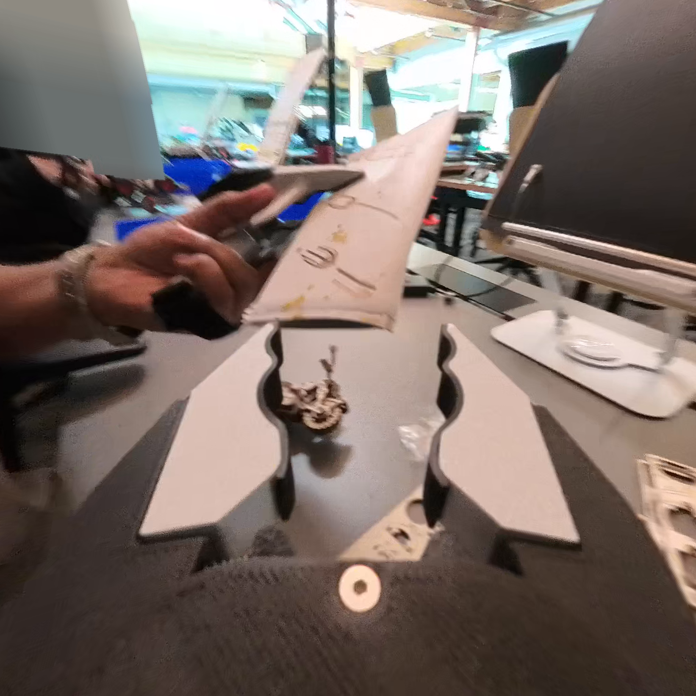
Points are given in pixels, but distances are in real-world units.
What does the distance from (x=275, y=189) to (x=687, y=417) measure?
460 millimetres

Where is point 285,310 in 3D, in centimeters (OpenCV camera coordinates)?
(-3.1, -1.9, 17.2)

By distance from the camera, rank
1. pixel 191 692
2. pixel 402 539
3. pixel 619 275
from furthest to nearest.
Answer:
pixel 619 275 → pixel 402 539 → pixel 191 692

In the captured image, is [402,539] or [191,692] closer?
[191,692]

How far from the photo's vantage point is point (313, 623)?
46mm

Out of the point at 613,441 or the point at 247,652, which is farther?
the point at 613,441

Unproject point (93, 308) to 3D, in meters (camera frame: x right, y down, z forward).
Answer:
(-0.175, -0.027, 0.244)

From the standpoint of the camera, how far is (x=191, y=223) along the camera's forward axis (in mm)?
242

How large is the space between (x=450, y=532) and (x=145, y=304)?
0.234 m

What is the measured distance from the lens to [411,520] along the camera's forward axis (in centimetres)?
25.6

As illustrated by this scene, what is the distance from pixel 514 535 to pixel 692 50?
1.612 feet

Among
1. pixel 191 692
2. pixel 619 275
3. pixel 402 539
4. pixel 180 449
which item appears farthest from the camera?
pixel 619 275

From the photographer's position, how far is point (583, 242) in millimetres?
348

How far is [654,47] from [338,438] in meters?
0.500

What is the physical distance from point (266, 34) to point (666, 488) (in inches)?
272.25

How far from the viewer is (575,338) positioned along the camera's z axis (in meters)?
0.464

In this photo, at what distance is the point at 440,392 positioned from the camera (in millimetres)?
107

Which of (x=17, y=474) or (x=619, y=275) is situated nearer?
(x=17, y=474)

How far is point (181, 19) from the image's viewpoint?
15.576ft

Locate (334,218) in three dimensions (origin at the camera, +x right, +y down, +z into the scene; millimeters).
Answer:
(-8, -77, 206)

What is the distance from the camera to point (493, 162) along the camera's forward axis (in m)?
1.977

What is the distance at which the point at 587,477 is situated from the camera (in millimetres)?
68

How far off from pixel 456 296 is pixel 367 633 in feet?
2.033
